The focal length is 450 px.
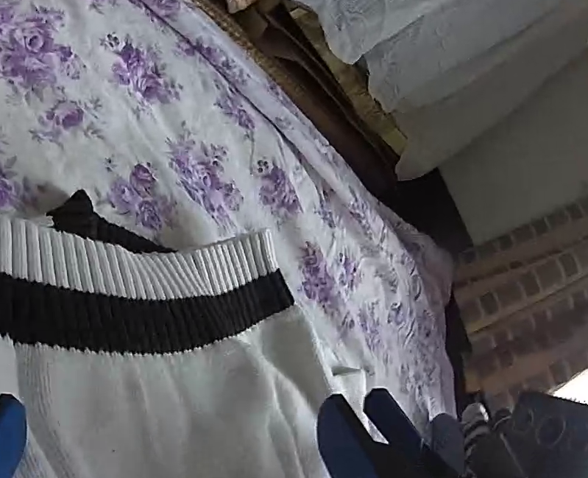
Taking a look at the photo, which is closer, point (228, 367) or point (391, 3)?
point (228, 367)

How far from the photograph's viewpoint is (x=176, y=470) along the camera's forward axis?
0.163m

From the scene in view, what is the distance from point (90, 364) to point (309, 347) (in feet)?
0.525

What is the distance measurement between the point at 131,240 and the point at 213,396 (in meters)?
0.093

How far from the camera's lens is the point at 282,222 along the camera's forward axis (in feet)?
1.311

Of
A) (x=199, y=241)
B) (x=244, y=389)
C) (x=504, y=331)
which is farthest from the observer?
(x=504, y=331)

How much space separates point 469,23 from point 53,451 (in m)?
0.757

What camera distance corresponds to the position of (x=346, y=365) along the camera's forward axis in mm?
420

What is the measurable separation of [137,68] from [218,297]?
17.3 cm

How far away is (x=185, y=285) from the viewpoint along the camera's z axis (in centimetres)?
22.6

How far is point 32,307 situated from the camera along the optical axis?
0.139 m

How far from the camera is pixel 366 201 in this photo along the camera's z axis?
1.790ft

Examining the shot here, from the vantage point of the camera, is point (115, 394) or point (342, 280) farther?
point (342, 280)

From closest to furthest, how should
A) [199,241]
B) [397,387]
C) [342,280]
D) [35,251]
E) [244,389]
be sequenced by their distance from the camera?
[35,251] < [244,389] < [199,241] < [342,280] < [397,387]

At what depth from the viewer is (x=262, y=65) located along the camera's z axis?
592mm

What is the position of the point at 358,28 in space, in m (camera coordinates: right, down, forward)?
(0.100, -0.277, 0.557)

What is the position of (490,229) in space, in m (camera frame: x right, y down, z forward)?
(0.452, -0.030, 0.961)

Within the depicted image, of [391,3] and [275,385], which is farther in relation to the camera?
[391,3]

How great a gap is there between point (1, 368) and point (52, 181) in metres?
0.114

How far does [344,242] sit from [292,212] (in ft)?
0.417

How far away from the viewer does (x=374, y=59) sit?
632 millimetres

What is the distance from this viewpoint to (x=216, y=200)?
13.42 inches

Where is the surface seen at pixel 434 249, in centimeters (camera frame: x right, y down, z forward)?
(27.1, 1.4, 83.7)
